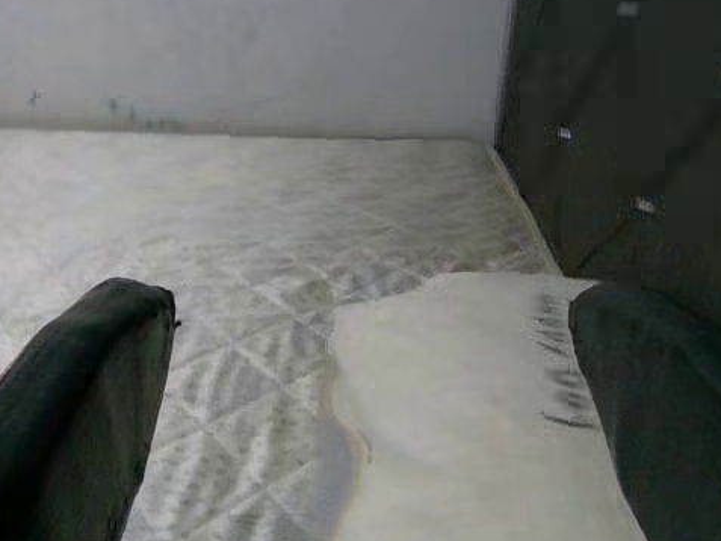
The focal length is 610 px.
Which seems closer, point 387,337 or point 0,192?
point 387,337

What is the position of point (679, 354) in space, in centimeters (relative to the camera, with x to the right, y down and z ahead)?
(3.9, 1.0, 7.8)

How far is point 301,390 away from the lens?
0.66 meters

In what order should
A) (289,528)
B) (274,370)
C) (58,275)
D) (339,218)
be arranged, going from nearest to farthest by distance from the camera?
(289,528) → (274,370) → (58,275) → (339,218)

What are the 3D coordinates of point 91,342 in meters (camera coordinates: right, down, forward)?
(-0.032, 0.009, 0.072)

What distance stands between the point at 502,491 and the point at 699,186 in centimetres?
34.5

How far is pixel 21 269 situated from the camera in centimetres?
83.0

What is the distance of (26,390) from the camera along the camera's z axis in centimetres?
6.3

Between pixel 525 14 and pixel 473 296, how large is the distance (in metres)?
0.74

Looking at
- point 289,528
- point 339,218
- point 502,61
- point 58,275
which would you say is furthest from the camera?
point 502,61

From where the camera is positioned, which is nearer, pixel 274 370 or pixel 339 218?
pixel 274 370

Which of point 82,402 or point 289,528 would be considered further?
point 289,528

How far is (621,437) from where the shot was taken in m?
0.09

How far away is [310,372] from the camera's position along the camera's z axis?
67.8cm

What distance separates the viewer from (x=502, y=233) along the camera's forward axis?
3.129 ft

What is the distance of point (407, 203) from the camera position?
103.6cm

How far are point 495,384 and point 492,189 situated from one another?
0.71 meters

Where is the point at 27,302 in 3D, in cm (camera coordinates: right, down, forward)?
(-42.5, 4.1, 76.5)

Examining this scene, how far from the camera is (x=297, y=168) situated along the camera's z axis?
1.16 meters

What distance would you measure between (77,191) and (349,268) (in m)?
0.53

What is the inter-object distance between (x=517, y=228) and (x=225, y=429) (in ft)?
1.87

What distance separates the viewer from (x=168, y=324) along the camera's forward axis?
0.324ft

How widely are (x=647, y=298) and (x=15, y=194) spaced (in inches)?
45.45
